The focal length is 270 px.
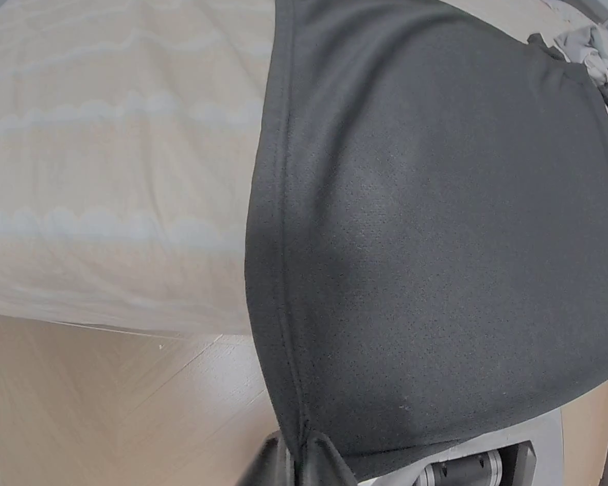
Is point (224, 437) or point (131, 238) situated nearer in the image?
point (131, 238)

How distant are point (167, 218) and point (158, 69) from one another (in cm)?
11.6

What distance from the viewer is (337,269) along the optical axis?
0.455 ft

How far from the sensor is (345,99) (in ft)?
0.533

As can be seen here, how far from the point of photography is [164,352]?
47.3cm

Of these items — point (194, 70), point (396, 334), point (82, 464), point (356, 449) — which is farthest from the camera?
point (82, 464)

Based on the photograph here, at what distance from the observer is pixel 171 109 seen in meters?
0.145

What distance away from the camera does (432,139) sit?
0.169 m

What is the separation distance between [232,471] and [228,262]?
1.733 ft

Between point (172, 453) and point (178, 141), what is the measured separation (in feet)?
1.869

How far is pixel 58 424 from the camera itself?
1.180ft

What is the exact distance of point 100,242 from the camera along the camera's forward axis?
0.413 feet

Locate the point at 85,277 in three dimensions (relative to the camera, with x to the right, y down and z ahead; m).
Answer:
(-0.137, 0.016, 0.138)

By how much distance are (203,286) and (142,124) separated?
0.336ft

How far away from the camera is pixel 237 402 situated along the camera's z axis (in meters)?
0.462

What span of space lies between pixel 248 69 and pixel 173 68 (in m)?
0.051

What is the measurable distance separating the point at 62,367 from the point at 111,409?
0.519 ft

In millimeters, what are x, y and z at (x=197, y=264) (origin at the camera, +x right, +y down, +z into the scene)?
(-56, 10, 135)

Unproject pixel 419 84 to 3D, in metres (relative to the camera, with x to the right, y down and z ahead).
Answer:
(0.084, -0.120, 0.181)

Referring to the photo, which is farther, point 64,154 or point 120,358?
point 120,358

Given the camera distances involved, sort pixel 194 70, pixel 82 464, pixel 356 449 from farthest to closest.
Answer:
pixel 82 464, pixel 194 70, pixel 356 449

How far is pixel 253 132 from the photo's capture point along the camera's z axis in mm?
149

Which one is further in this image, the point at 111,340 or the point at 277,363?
the point at 111,340
